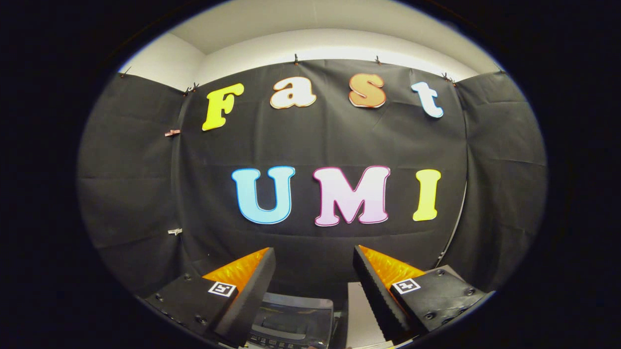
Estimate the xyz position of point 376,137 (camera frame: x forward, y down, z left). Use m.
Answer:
(0.706, -0.203, -0.307)

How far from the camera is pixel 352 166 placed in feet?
2.35

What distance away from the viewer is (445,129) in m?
0.64

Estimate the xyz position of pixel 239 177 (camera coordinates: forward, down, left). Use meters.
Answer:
(0.756, 0.015, 0.354)

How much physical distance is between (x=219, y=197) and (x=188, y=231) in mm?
423

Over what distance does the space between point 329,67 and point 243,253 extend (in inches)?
50.45

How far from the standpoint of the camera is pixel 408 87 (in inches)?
26.17

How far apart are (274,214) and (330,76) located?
0.87 m

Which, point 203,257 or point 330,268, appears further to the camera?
point 203,257

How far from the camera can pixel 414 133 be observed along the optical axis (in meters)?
0.68

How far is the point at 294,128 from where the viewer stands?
74.2cm

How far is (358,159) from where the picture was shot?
2.343ft

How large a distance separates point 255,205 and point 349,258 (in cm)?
55.5

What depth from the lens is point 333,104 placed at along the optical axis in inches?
28.60

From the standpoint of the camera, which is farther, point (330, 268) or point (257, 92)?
point (257, 92)

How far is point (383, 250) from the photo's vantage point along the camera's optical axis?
68.3cm
